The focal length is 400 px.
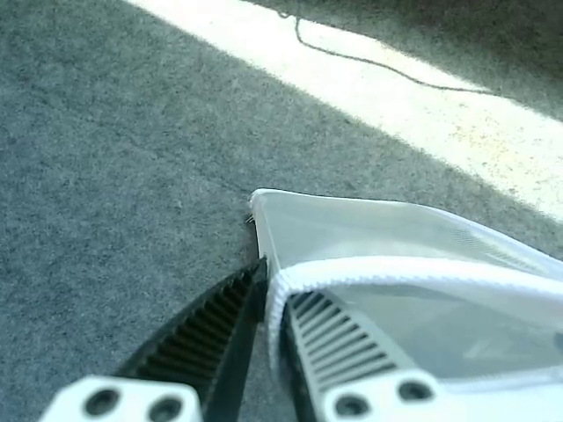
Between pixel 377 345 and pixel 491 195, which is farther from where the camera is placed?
pixel 491 195

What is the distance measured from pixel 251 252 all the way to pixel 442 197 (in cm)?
16.0

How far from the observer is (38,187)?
32.4 cm

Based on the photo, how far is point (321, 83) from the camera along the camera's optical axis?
0.343m

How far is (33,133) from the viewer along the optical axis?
13.17 inches

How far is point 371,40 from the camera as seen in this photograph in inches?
13.89

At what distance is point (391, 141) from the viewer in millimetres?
331

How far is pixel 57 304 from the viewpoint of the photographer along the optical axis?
302 millimetres

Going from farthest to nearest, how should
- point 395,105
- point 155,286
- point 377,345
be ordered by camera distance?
point 395,105
point 155,286
point 377,345

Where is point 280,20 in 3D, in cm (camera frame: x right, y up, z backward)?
(0.0, 17.0, -35.8)

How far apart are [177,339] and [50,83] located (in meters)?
0.336

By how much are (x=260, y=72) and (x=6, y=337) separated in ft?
0.949

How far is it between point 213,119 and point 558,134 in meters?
0.289

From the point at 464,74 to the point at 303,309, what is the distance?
12.61 inches

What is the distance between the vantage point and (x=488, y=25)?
35.6cm

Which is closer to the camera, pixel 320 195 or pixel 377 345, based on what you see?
pixel 377 345

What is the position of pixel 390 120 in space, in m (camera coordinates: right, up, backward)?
(0.092, 0.075, -0.336)

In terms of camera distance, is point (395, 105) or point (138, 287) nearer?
point (138, 287)

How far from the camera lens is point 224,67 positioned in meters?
0.347

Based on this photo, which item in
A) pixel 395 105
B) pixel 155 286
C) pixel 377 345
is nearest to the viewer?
pixel 377 345

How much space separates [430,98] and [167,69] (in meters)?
0.228

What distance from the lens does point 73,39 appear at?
1.167ft

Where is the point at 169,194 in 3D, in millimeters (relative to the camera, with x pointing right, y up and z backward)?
(-90, 12, -321)
